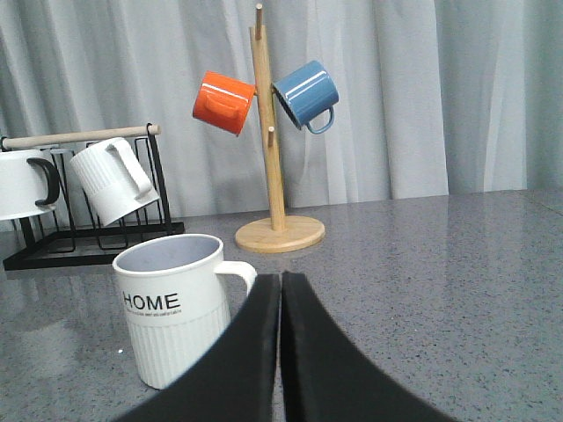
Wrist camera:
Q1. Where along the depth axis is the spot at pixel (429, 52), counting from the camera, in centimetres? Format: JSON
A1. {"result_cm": 69}

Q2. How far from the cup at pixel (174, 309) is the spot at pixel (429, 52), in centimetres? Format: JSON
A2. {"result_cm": 59}

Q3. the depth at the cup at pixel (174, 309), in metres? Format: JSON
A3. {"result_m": 0.31}

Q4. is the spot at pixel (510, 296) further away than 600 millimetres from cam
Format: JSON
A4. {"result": false}

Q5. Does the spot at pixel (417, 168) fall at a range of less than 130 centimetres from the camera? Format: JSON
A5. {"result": true}

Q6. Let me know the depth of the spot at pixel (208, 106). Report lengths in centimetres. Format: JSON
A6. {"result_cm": 57}

